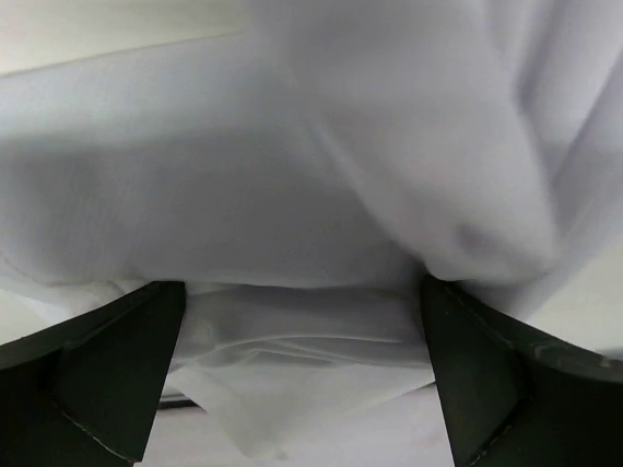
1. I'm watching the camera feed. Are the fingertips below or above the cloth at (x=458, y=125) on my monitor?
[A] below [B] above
A
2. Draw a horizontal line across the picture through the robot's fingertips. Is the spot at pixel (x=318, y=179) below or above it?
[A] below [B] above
B
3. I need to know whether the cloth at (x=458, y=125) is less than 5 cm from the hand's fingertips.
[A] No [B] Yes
A
